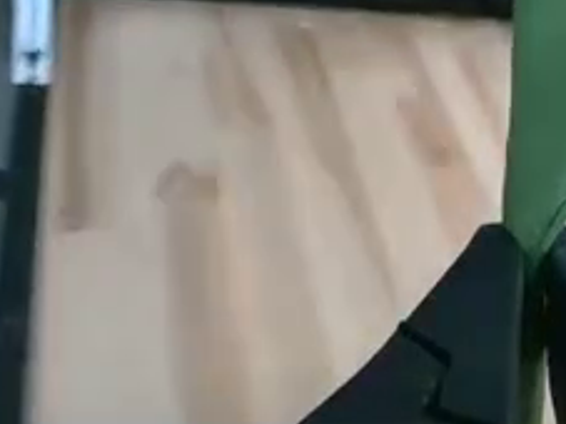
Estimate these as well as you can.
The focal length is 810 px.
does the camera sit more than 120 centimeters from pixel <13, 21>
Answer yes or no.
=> No
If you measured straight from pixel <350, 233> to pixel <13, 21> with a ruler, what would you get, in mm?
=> 259 millimeters
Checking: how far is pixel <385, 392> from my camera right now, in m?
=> 0.065 meters
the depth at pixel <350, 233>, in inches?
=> 19.8 inches
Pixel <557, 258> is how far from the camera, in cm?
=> 9.1 centimeters
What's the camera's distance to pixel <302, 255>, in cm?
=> 48.5 centimeters
